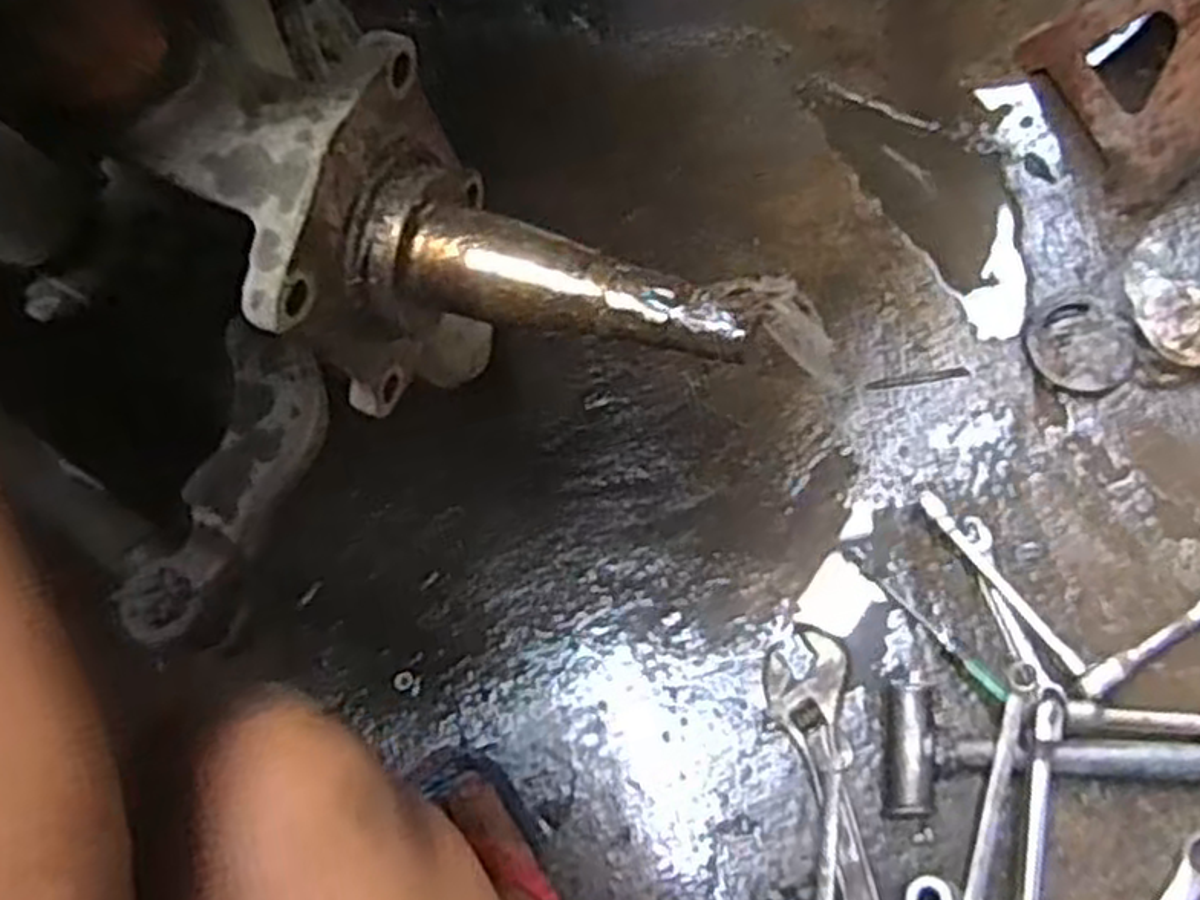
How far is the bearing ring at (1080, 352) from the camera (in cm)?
89.0
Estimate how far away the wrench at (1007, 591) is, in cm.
82.9
